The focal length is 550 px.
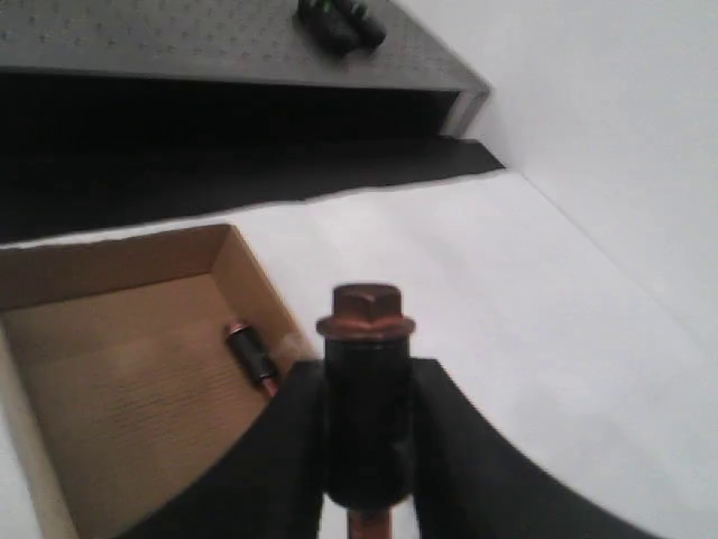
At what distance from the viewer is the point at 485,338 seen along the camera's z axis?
1.681 ft

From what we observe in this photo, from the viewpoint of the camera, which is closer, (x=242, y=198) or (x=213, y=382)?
(x=213, y=382)

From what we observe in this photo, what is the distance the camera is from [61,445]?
0.300m

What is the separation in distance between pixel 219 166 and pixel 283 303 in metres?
0.213

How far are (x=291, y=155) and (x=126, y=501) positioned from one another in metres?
0.402

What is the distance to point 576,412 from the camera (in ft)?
1.603

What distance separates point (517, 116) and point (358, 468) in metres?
0.654

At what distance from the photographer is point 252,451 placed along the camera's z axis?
8.1 centimetres

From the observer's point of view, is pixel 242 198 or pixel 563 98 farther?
pixel 563 98

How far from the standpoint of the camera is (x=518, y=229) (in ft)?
2.287

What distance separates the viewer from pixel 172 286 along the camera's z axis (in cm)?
40.9

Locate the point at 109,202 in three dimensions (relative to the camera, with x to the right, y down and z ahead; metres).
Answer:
(-0.203, -0.035, 0.452)

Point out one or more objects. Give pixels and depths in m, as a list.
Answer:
- cardboard box [241, 275]: 0.411 m

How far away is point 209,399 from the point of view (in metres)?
0.354

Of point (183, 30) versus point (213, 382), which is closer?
point (213, 382)

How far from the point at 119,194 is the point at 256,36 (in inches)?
11.48

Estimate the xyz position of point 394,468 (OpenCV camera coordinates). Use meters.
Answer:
(0.006, 0.042, 0.104)

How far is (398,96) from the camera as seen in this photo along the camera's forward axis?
27.06 inches
